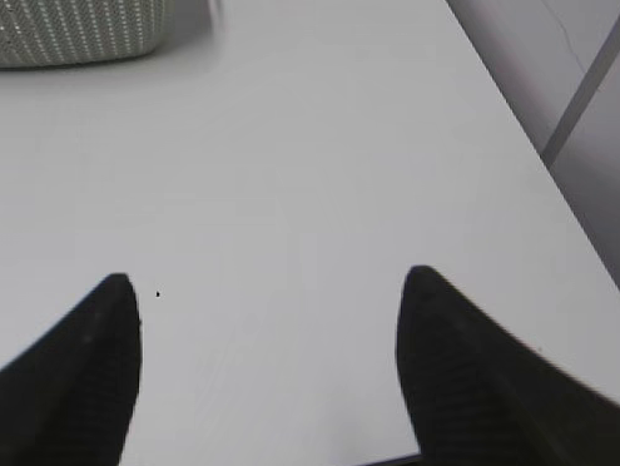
what is distance between pixel (532, 326) and pixel (347, 97)
Give it in cm. Answer: 21.3 cm.
Distance from camera: which is greater, pixel (347, 97) or pixel (532, 326)? Answer: Pixel (347, 97).
Kindly provide the distance between pixel (445, 139) and pixel (54, 237). Give it in cm. Answer: 28.0 cm.
